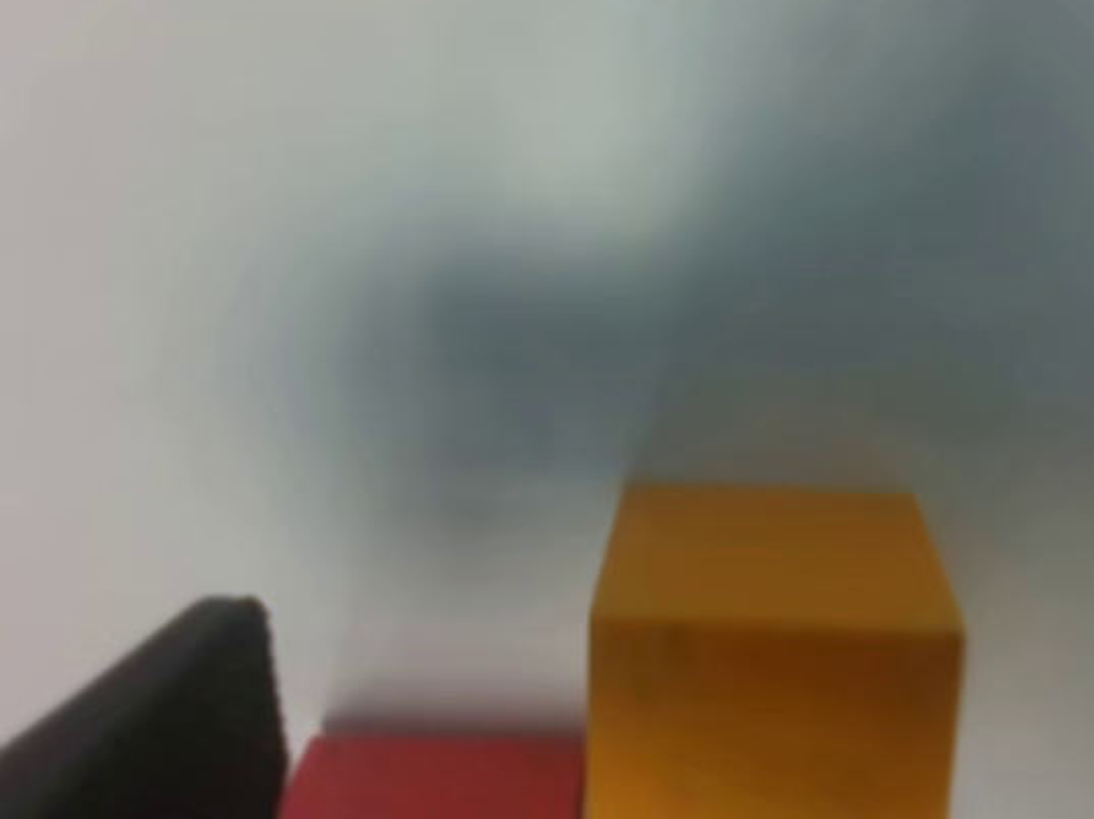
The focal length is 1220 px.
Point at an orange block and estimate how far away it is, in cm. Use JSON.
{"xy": [777, 634], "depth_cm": 12.1}
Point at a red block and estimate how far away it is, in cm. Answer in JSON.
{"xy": [355, 777], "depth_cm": 16.5}
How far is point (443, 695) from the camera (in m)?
0.171
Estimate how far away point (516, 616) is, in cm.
16.8
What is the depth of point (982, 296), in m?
0.152
